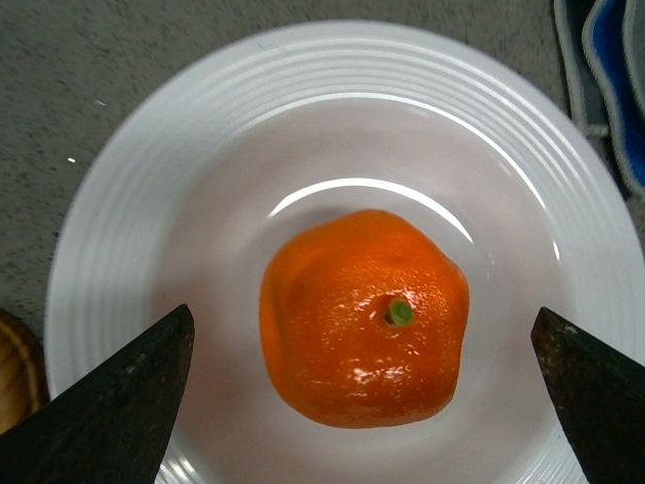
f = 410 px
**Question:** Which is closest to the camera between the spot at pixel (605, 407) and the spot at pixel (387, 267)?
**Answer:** spot at pixel (605, 407)

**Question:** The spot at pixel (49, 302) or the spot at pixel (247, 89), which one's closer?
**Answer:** spot at pixel (49, 302)

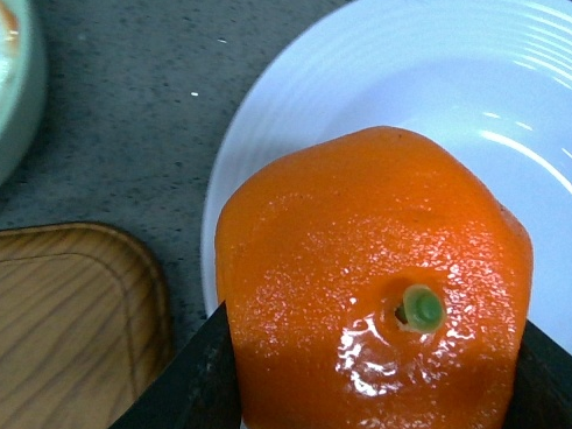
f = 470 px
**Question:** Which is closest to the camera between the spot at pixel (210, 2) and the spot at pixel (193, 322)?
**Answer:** spot at pixel (193, 322)

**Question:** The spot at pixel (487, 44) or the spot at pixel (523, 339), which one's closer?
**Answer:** spot at pixel (523, 339)

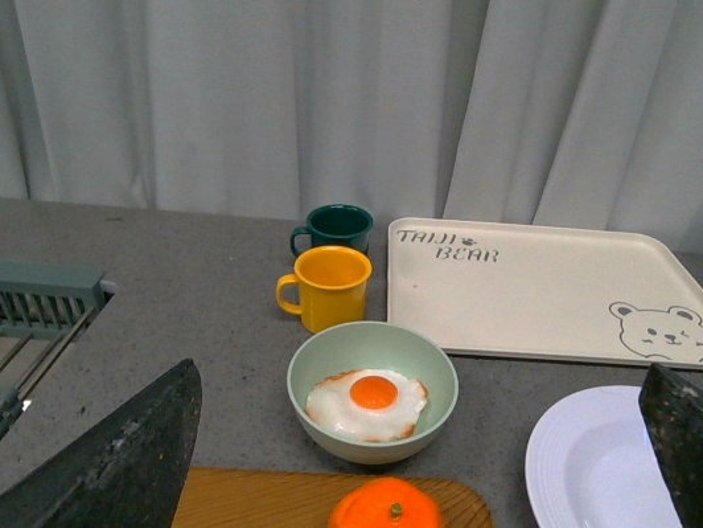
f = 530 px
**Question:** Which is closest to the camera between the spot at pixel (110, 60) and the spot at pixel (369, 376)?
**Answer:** spot at pixel (369, 376)

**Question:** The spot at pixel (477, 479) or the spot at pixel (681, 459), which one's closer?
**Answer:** spot at pixel (681, 459)

